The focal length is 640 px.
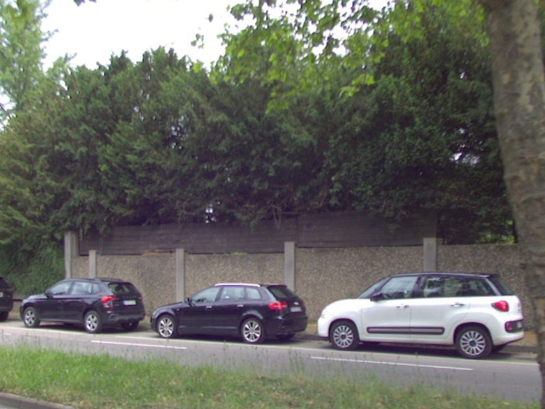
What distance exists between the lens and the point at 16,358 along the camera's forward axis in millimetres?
8726

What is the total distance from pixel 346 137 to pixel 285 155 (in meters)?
1.71

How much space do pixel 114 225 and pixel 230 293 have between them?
423 inches

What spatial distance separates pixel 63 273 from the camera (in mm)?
22954

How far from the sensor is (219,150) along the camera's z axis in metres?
18.6

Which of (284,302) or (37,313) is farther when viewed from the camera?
(37,313)

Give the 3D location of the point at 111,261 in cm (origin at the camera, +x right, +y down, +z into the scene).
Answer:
(-565, 194, 2188)

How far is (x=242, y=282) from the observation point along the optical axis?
15931 millimetres

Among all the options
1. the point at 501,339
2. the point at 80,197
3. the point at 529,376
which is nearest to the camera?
the point at 529,376

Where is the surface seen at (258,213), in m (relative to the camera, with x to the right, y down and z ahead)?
(-0.43, 0.25, 18.75)

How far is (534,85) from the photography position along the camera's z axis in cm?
498

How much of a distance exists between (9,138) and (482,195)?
16.2 metres

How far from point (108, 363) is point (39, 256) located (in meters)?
16.1

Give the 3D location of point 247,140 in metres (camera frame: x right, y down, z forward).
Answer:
(-0.73, -1.73, 18.10)

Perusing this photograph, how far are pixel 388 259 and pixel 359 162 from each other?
2595mm

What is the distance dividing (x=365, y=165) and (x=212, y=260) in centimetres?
579

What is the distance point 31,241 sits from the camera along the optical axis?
2338 cm

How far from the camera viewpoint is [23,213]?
23180 mm

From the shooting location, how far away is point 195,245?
67.8ft

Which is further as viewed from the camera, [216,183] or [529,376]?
[216,183]

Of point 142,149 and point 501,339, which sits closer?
point 501,339

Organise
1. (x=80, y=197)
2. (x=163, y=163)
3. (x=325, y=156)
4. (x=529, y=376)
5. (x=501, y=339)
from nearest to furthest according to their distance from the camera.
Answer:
(x=529, y=376) → (x=501, y=339) → (x=325, y=156) → (x=163, y=163) → (x=80, y=197)

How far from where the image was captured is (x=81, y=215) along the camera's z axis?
73.4ft
